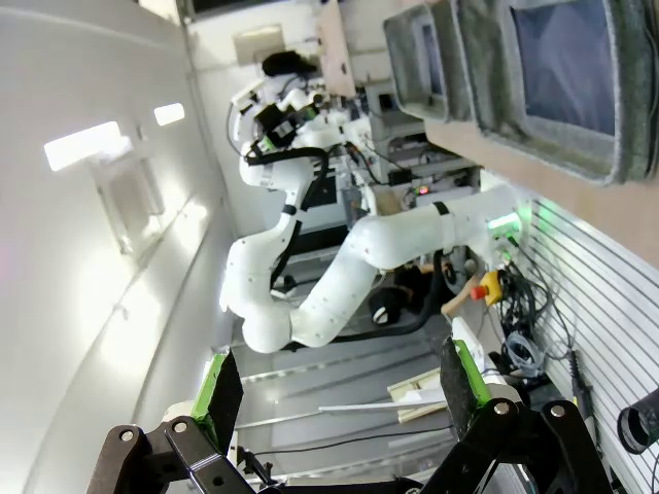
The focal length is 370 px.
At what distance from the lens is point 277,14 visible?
454.9 centimetres

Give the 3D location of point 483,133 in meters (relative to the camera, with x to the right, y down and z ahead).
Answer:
(0.227, -0.179, 0.494)

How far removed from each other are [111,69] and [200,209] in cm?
199.5

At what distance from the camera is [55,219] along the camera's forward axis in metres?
1.778

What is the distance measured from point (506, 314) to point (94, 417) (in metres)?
2.123

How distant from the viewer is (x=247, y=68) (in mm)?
4944

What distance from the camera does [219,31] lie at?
4623 mm

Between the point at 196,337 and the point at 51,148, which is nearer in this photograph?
the point at 51,148

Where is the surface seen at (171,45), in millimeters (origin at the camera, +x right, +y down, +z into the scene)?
(-2027, -2762, 4100)

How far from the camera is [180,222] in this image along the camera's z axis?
3626 mm

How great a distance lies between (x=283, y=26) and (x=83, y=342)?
4.785 meters

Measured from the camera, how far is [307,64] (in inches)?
193.48

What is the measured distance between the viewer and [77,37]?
6.734 feet

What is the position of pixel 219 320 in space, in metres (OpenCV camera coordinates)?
(-1.200, 0.716, 4.094)

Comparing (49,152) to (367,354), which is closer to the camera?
(49,152)

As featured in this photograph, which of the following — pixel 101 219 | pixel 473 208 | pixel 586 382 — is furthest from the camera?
pixel 101 219

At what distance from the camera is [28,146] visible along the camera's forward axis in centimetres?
157.5

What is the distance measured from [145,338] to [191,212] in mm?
1832

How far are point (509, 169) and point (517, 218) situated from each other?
27.0 centimetres

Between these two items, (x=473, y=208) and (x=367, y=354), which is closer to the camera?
(x=473, y=208)

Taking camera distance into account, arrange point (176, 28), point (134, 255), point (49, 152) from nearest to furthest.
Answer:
point (49, 152), point (134, 255), point (176, 28)

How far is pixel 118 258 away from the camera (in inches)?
93.94

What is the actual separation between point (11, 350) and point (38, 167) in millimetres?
1043
